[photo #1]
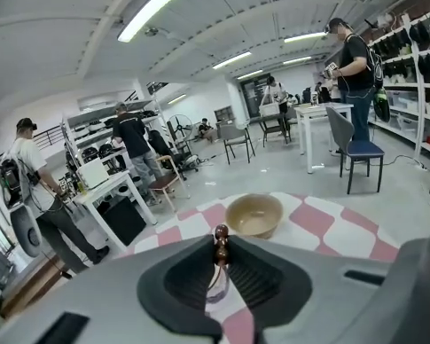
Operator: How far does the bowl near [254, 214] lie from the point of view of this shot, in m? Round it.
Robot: 0.3 m
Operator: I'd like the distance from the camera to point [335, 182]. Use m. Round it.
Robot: 1.2 m
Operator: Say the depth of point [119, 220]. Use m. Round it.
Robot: 1.4 m
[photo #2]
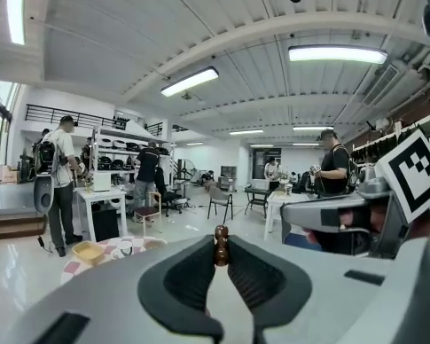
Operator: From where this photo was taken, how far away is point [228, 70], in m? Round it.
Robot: 2.0 m
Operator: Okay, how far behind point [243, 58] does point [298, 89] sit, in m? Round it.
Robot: 0.6 m
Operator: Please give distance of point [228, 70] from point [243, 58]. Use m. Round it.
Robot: 0.4 m
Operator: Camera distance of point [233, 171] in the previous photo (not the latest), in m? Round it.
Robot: 2.4 m
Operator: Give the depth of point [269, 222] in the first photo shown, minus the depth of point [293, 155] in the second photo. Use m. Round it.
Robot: -5.6 m
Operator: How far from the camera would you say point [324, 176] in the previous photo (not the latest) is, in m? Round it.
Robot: 1.4 m
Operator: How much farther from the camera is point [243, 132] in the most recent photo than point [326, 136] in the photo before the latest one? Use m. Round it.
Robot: 2.2 m
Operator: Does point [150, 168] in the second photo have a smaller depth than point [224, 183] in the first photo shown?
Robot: No
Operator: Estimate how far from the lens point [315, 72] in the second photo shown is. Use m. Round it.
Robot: 1.7 m
